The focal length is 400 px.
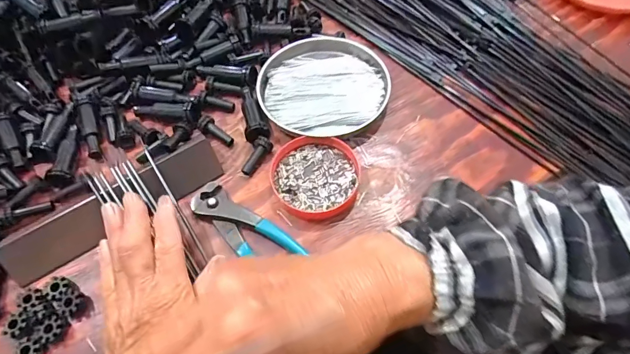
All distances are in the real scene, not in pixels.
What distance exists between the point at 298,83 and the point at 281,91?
0.02m

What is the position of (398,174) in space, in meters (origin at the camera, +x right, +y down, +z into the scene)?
(0.078, -0.003, 0.372)

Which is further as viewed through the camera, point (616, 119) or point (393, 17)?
point (393, 17)

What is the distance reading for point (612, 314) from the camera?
0.642 ft

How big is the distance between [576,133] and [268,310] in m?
0.36

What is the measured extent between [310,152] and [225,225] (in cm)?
10.5

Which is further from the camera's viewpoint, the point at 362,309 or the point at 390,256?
the point at 390,256

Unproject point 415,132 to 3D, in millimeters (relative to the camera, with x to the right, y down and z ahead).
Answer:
(100, -45, 398)

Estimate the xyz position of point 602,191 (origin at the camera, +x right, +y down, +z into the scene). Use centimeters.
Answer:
(15.8, 0.8, 21.8)

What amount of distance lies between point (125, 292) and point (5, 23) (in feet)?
1.22

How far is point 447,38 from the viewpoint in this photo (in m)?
0.44

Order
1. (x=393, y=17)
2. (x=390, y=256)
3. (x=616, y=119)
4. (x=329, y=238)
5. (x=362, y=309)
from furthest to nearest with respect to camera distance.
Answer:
(x=393, y=17) → (x=616, y=119) → (x=329, y=238) → (x=390, y=256) → (x=362, y=309)

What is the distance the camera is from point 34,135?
0.40m

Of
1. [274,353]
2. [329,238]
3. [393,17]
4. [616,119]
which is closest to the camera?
[274,353]

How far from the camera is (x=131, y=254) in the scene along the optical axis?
0.948ft

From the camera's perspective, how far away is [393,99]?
1.362 feet

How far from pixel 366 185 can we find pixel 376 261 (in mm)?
164

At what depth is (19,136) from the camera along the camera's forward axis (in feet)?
1.29

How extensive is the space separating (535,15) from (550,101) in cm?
11.6

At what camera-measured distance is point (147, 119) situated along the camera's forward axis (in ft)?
1.38

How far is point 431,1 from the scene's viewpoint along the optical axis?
0.46 meters

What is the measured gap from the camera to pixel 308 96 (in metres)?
0.41

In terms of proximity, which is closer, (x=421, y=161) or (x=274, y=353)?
(x=274, y=353)
